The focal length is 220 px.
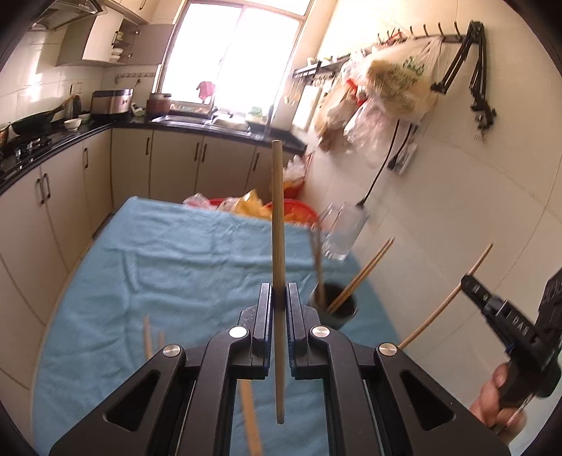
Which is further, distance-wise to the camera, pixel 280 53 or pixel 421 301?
pixel 280 53

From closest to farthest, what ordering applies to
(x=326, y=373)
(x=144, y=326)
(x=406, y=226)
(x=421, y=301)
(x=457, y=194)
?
1. (x=326, y=373)
2. (x=144, y=326)
3. (x=457, y=194)
4. (x=421, y=301)
5. (x=406, y=226)

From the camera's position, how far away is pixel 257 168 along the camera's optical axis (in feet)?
4.870

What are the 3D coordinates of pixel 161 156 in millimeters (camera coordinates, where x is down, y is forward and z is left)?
(-535, 1280, 825)

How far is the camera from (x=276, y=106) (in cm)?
167.7

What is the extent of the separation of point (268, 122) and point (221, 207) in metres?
1.163

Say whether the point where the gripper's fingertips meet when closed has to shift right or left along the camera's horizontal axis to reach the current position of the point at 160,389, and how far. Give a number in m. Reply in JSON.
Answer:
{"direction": "left", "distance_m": 0.033}

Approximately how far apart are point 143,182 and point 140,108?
0.727m

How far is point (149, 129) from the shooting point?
1150 millimetres

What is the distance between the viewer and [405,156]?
0.595 m

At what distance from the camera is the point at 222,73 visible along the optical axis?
1502 mm

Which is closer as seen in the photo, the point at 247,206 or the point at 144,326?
the point at 144,326

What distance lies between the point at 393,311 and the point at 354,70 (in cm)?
79.7

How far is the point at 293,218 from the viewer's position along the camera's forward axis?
104.0 cm

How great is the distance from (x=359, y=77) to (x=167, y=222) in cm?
72.2

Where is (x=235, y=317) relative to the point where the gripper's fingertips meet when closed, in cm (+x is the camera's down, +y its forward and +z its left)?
(11.5, 22.5, 7.7)

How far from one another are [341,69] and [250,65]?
4.068 feet

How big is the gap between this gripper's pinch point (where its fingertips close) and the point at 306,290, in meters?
0.355

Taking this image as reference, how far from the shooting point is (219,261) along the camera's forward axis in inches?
17.98

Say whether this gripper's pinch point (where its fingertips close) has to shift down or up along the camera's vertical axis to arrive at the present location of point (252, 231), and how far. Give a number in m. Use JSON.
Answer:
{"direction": "up", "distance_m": 0.041}

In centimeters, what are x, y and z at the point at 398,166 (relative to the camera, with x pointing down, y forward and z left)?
(-22.7, 63.0, -40.5)

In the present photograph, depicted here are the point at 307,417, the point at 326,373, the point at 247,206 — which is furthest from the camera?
the point at 247,206

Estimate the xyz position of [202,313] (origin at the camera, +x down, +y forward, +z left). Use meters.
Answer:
(0.138, 0.339, 0.133)

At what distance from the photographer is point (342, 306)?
356 millimetres

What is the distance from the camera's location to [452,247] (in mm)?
424

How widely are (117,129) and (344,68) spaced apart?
57.67 inches
